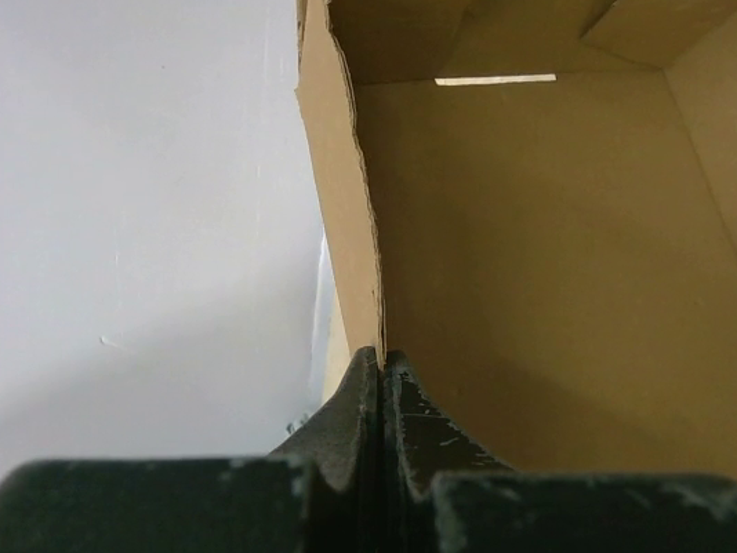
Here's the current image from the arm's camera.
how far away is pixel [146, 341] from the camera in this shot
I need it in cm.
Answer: 61.8 cm, roughly.
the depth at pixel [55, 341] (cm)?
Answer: It's roughly 57.3 cm from the lens.
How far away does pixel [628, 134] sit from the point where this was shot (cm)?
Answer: About 24.7 cm from the camera.
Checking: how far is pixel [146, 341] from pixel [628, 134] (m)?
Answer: I'd say 0.544 m.
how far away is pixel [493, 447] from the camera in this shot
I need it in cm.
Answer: That's 20.3 cm.
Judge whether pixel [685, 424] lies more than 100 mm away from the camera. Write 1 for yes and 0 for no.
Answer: 1
